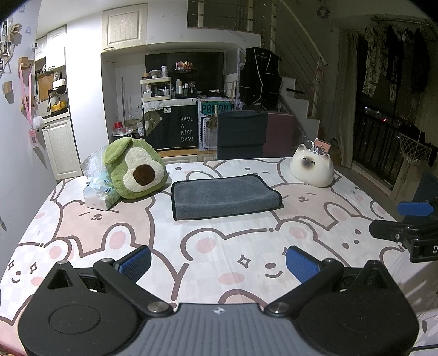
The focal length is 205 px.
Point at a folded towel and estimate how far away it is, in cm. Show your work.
Pixel: (224, 196)
Opposite edges: (171, 202), (277, 191)
Span in pixels = √((277 − 171)² + (202 − 191)²) = 107 px
Real span ≈ 29.7 cm
Distance from the camera = focal length × real span ÷ span in pixels = 205 × 29.7 ÷ 107 = 56.9 cm
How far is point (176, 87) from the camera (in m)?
1.961
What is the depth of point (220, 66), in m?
2.148
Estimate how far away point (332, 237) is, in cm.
46.0
